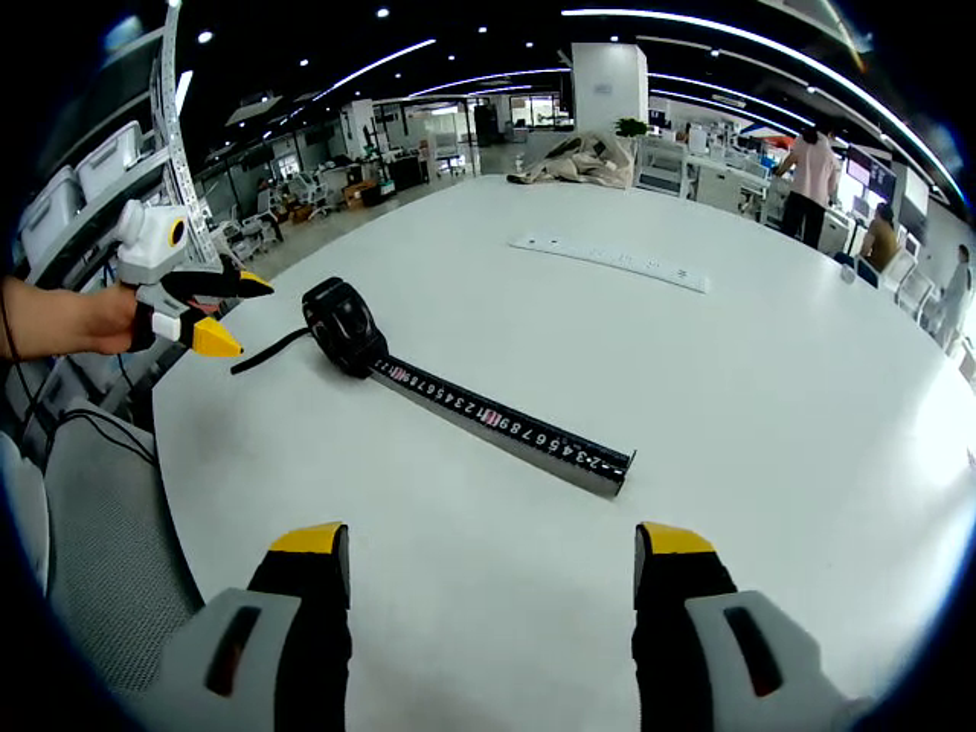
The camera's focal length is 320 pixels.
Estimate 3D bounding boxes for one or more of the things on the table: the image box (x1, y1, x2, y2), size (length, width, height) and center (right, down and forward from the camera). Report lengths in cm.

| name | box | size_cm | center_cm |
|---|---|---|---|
| black tape measure | [232, 278, 633, 496] | [36.3, 9.4, 8.1] | [-7.7, 0.0, 23.8] |

